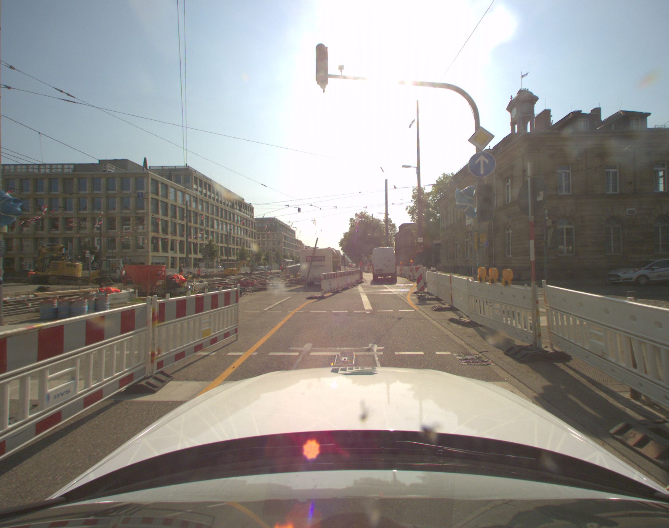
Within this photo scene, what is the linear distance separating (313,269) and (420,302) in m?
8.68

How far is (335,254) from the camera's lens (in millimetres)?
21090

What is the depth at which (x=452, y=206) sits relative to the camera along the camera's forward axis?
33889mm

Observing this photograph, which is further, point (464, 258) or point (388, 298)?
point (464, 258)

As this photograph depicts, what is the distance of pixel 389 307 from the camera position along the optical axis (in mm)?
9091

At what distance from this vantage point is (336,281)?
13801mm

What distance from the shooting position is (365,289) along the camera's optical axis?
15.5 metres

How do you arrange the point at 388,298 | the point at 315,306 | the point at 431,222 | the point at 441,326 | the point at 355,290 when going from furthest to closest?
the point at 431,222, the point at 355,290, the point at 388,298, the point at 315,306, the point at 441,326

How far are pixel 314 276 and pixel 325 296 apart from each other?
5.62 metres

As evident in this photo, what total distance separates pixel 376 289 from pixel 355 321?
337 inches

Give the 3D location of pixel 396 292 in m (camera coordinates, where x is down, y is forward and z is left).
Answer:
(1.37, 13.36, -3.01)

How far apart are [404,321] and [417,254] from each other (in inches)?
2491

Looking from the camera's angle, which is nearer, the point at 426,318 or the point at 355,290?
the point at 426,318

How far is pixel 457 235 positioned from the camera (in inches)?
1250

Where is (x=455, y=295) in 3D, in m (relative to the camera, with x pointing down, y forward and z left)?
(0.92, 7.96, -3.55)

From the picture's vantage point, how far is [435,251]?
66441mm

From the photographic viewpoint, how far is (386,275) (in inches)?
893

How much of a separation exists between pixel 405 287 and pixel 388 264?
217 inches

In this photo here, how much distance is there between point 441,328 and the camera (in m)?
6.18

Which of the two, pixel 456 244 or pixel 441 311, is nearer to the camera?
pixel 441 311

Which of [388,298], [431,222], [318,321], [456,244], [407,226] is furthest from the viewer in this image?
[407,226]

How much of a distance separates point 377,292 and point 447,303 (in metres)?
4.60

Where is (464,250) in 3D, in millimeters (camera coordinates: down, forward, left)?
(-1462, 30013, -14397)
